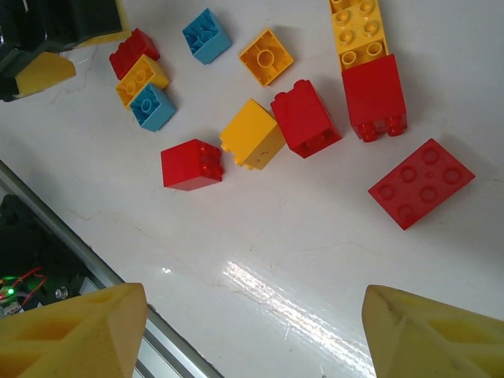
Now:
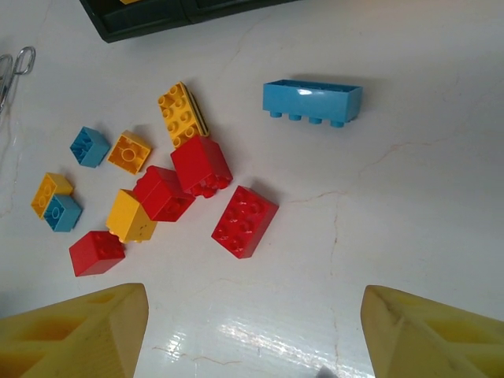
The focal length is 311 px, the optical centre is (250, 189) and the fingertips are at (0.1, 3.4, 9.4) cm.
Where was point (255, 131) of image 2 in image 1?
[463, 73]
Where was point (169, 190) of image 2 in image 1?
[327, 117]
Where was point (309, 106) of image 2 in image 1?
out of view
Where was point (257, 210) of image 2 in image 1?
[452, 179]
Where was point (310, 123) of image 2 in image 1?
out of view
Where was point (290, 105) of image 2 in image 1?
out of view
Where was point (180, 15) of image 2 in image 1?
out of view
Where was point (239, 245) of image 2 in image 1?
[410, 215]
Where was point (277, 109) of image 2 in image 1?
out of view
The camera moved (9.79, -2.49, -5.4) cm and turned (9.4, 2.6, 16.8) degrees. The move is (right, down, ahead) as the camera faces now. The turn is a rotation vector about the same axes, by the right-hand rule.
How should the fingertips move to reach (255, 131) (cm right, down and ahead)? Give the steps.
Same point in image 1: (463, 73)
Lens distortion: small
Corrected for the turn = (463, 73) rotated by (-9.4, -2.6, -16.8) degrees = (400, 81)
Parallax in x = 400 - 255 = 145 px
Pixels from centre = 400 - 250 = 150 px
Depth = (focal length · move right - pixels from centre · move ahead) / parallax = (311 · 9.79 - 150 · (-5.4)) / 145 = (3044.69 - (-810)) / 145 = 3854.69 / 145 = 26.6 cm
Right of the camera = (x - centre x) · depth / focal length = (255 - 250) · 26.6 / 311 = 0.4 cm
Down from the camera = (y - centre y) · depth / focal length = (131 - 189) · 26.6 / 311 = -5.0 cm
From the fingertips = (right, down, depth) - fingertips = (0.4, -5.0, 26.6) - (0.1, 3.4, 9.4) = (0.3, -8.4, 17.2) cm
Between the fingers? no
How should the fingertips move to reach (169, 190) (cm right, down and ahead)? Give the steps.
Same point in image 1: (327, 117)
Lens distortion: small
Corrected for the turn = (327, 117) rotated by (-9.4, -2.6, -16.8) degrees = (295, 153)
Parallax in x = 295 - 169 = 126 px
Pixels from centre = 295 - 250 = 45 px
Depth = (focal length · move right - pixels from centre · move ahead) / parallax = (311 · 9.79 - 45 · (-5.4)) / 126 = (3044.69 - (-243)) / 126 = 3287.69 / 126 = 26.1 cm
Right of the camera = (x - centre x) · depth / focal length = (169 - 250) · 26.1 / 311 = -6.8 cm
Down from the camera = (y - centre y) · depth / focal length = (190 - 189) · 26.1 / 311 = 0.1 cm
From the fingertips = (right, down, depth) - fingertips = (-6.8, 0.1, 26.1) - (0.1, 3.4, 9.4) = (-6.9, -3.3, 16.7) cm
Between the fingers? no
